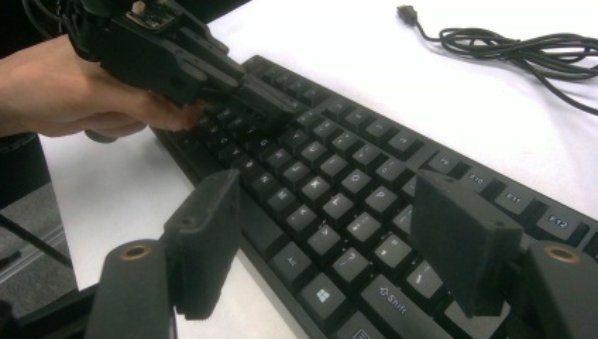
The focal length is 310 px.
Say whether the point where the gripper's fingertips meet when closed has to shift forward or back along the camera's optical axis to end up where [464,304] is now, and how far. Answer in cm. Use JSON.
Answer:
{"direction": "back", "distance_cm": 3.9}

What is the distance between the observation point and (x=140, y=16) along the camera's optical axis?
16.9 cm

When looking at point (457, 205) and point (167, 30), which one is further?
point (167, 30)

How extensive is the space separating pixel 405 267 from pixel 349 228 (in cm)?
3.3

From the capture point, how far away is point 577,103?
192mm

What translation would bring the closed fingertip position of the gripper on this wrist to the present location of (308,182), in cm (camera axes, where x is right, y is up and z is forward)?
(-0.3, 0.1, 7.7)

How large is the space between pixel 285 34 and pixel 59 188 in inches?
11.28

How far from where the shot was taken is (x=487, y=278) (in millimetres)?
68

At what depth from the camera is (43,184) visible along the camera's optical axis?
1.21 m

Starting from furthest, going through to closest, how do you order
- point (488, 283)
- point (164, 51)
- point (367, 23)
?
point (367, 23) > point (164, 51) > point (488, 283)

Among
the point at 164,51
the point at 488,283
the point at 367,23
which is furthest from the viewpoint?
the point at 367,23

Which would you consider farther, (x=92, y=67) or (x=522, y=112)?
(x=522, y=112)

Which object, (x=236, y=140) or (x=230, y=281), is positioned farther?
(x=236, y=140)

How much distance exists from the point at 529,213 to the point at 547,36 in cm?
16.6

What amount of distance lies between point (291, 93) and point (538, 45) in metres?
0.19

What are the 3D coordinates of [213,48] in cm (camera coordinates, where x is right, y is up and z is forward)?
(-5.7, 8.2, 20.6)

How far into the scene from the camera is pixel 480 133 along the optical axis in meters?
0.21

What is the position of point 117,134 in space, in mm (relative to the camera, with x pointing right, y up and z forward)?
(-132, 26, 223)

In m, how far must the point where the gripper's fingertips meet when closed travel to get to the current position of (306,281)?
0.06

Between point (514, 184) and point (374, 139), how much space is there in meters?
0.08

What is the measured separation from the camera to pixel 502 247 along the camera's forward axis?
66 mm

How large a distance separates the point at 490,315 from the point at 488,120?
0.598 feet

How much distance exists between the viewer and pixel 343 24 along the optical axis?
357 millimetres

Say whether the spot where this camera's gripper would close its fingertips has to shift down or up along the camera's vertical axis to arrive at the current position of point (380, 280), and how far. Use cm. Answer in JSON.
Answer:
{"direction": "down", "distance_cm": 4.2}

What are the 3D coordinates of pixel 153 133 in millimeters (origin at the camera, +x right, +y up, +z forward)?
(-139, 36, 293)

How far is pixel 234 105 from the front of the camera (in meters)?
0.20

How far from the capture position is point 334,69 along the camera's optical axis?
11.74 inches
